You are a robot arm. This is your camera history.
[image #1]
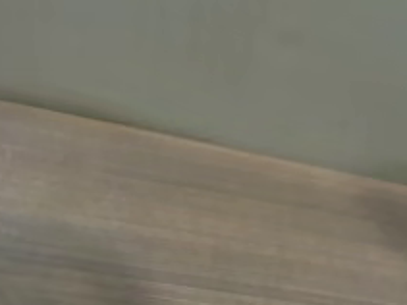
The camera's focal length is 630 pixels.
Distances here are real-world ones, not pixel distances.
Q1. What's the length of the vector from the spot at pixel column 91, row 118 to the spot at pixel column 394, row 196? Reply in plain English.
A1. Just about 30.6 centimetres.

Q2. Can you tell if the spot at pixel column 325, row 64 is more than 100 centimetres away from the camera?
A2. nope

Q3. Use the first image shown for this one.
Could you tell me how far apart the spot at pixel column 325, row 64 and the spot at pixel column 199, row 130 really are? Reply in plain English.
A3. Roughly 13.9 centimetres in a straight line.

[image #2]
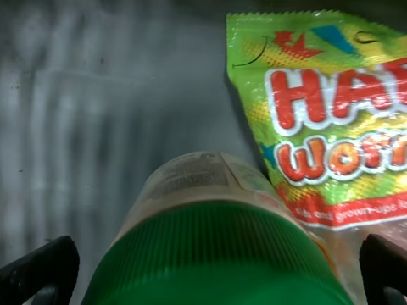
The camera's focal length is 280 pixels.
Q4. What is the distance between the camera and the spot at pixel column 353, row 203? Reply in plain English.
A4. I'd estimate 9.4 centimetres.

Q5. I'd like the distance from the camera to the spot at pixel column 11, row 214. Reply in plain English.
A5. The depth is 13.3 centimetres.

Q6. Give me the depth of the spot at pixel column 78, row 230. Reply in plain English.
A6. The camera is 13.7 centimetres from the spot at pixel column 78, row 230.

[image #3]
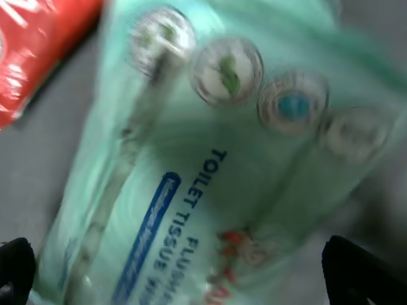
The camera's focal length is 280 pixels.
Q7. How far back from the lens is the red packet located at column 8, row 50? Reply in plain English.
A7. 7.4 centimetres.

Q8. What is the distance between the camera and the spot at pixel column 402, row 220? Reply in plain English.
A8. The spot at pixel column 402, row 220 sits about 10.5 centimetres away.

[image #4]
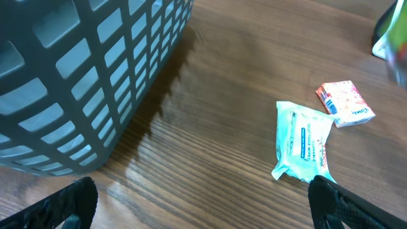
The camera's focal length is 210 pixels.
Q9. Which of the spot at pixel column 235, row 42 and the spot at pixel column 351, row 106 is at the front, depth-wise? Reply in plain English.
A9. Going with the spot at pixel column 351, row 106.

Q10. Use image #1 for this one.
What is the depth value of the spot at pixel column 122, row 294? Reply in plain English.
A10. Looks like 39.5 centimetres.

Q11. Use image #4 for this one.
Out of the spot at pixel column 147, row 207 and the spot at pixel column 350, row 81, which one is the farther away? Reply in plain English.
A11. The spot at pixel column 350, row 81 is deeper.

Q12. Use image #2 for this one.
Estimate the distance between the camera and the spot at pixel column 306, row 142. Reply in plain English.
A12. Roughly 9.6 centimetres.

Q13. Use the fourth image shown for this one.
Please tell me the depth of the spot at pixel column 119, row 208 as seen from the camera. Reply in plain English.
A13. Somewhere near 22.9 centimetres.

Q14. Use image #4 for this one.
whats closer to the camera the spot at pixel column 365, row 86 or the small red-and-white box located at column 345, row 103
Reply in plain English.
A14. I'd say the small red-and-white box located at column 345, row 103.

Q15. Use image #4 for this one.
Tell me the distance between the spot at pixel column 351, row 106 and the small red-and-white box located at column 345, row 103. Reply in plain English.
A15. 0.9 centimetres or so.

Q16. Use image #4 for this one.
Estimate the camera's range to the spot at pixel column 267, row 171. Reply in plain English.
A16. I'd say 27.4 centimetres.

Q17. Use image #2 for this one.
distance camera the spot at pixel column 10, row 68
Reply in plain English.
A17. About 11.7 centimetres from the camera.

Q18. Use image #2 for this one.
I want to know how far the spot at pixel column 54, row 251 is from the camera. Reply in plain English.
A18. About 8.5 centimetres from the camera.

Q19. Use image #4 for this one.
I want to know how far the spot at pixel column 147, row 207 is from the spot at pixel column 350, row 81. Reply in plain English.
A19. Just about 38.1 centimetres.

